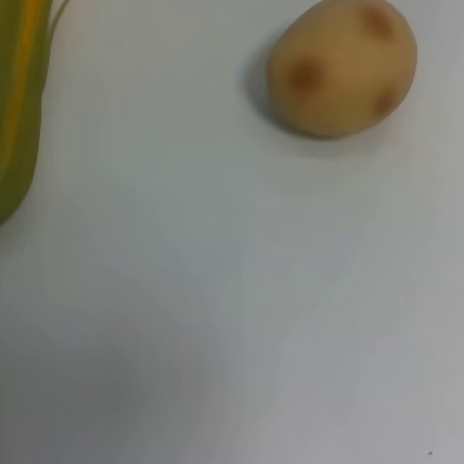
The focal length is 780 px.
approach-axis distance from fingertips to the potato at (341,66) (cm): 24.7
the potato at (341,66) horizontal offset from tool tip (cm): right: 3.6
